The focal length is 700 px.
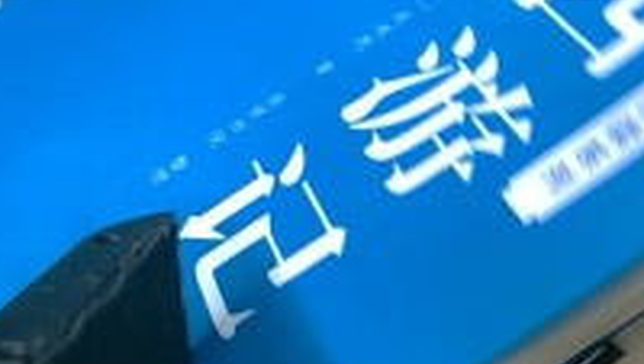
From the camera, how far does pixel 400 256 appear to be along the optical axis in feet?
0.308

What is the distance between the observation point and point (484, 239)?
97 mm

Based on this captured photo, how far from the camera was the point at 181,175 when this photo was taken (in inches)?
4.59

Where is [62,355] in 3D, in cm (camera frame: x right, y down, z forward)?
(-2.4, 1.6, 6.8)

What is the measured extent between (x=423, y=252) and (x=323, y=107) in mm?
32

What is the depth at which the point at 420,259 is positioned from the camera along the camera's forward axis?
93 mm

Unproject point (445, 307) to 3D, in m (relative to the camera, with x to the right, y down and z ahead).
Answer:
(0.019, 0.019, 0.106)

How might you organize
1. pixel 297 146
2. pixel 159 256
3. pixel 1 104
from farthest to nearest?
1. pixel 1 104
2. pixel 297 146
3. pixel 159 256

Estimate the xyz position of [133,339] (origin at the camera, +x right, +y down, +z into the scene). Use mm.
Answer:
(-21, 18, 81)

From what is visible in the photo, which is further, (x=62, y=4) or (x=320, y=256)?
(x=62, y=4)

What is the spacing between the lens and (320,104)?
0.372 feet

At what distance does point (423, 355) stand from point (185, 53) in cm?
7.2

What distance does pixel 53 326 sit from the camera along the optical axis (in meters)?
0.070

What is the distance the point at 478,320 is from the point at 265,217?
0.035m

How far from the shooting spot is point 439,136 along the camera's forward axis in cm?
10.0

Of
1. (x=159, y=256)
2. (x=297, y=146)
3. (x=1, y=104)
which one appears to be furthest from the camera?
(x=1, y=104)

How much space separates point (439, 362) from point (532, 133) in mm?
36

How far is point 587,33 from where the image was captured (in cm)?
10.4

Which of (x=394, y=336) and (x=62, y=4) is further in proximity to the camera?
(x=62, y=4)

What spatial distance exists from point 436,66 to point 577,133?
0.026 metres

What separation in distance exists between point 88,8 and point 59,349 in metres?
0.105

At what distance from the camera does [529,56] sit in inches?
4.02

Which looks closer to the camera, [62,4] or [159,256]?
[159,256]
